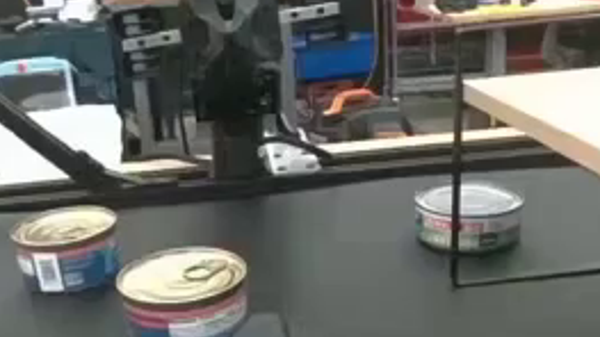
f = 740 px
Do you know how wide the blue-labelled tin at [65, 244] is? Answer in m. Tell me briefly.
Measured across, the blue-labelled tin at [65, 244] comes to 0.076 m.
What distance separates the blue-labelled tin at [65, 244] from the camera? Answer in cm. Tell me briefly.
The camera is separated from the blue-labelled tin at [65, 244] by 56.4 cm.
